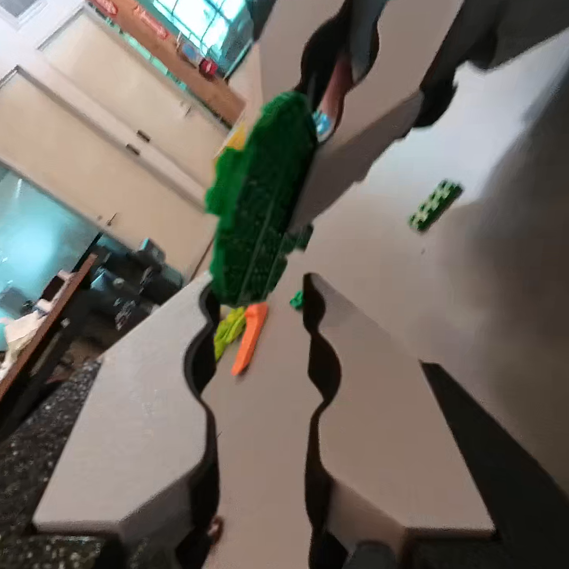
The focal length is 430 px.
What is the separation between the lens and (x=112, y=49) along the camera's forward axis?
195.60 inches

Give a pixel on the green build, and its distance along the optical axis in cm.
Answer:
(261, 195), 12.3 cm

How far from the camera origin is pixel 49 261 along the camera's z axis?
3953mm

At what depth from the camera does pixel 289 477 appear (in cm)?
20.8

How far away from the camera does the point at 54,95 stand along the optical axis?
4.316m

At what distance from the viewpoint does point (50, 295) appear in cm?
196.5

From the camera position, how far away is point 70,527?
0.057m

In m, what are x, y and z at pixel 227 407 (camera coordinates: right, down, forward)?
(-0.045, 0.094, 0.309)

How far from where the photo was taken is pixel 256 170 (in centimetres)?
11.5

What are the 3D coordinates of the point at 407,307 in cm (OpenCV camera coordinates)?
(6.0, 1.3, 22.2)

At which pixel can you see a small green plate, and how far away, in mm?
(436, 204), 251 mm

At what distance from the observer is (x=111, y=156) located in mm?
4568
